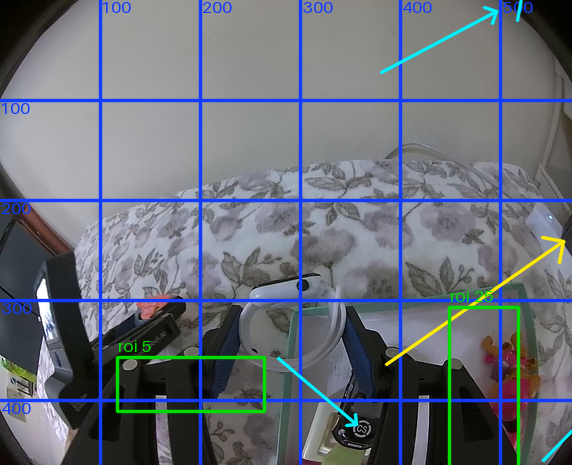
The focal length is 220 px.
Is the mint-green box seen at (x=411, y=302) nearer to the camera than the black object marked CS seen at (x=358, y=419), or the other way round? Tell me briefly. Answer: Pretty sure it's the black object marked CS.
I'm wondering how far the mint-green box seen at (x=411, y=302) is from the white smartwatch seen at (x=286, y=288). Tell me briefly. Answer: I get 11.7 cm.
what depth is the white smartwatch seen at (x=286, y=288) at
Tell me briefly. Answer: Somewhere near 10.3 cm.
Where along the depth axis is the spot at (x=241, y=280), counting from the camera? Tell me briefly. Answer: Depth: 24.4 cm.
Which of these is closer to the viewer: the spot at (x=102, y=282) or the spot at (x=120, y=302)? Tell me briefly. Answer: Going with the spot at (x=120, y=302).
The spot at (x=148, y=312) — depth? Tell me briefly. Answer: 20.2 cm or so.
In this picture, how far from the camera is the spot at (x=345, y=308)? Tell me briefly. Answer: 10.6 cm from the camera.
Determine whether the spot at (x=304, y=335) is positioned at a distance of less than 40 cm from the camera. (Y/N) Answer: Y
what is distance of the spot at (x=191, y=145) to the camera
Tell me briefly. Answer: The camera is 34.9 cm from the spot at (x=191, y=145).
